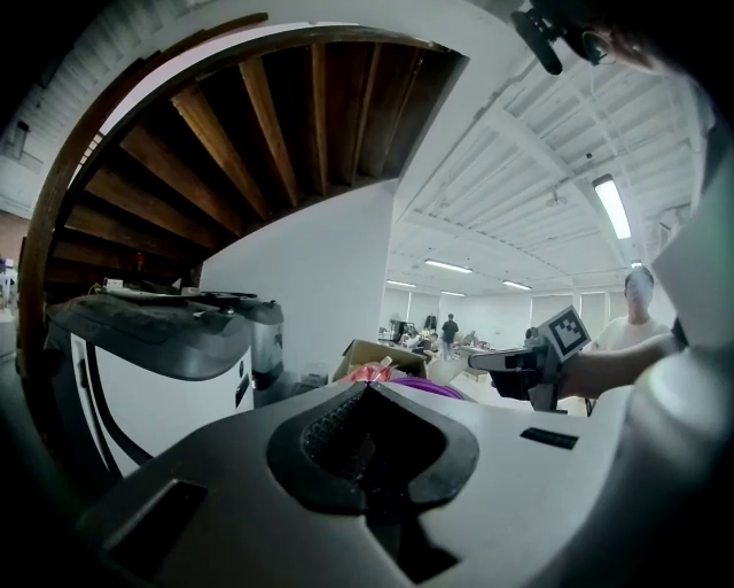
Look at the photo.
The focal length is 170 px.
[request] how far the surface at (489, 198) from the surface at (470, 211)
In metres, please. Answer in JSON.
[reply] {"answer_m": 0.368}
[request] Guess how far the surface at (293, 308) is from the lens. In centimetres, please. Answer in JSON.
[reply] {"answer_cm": 140.8}
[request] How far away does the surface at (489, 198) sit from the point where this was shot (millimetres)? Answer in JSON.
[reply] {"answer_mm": 1652}
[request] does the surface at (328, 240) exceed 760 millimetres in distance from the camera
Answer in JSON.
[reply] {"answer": true}
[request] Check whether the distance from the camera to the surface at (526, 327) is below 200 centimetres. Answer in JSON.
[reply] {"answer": false}
